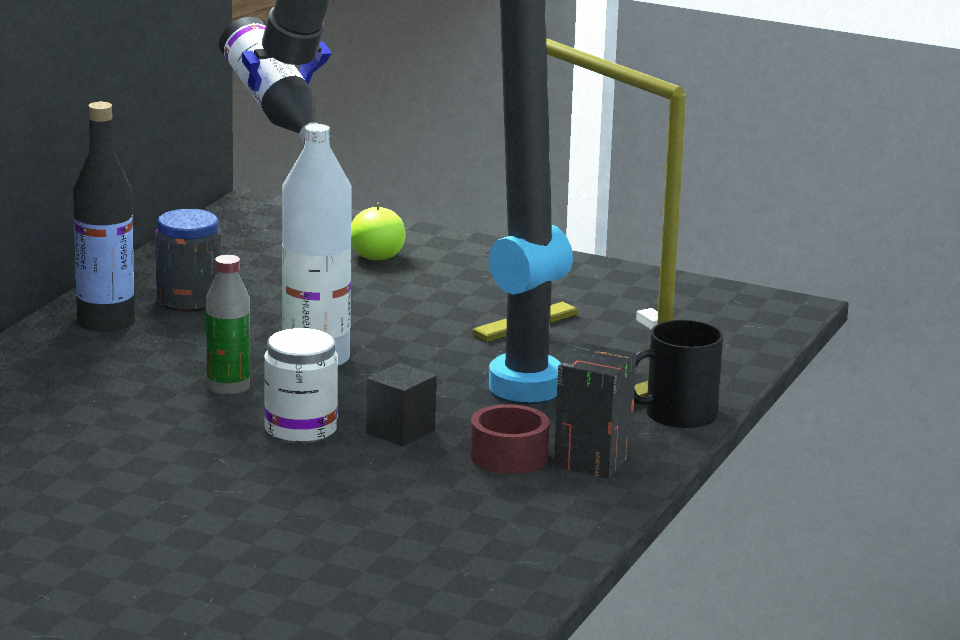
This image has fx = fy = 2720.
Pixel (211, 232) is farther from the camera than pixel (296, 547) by 0.59 m.
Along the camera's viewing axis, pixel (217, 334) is 3.38 m out.
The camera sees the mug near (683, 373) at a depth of 3.33 m.
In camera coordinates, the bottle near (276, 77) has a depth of 3.60 m.
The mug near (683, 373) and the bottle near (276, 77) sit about 0.70 m from each other.
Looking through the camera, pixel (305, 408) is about 3.26 m away.
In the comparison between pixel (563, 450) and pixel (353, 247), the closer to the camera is pixel (563, 450).
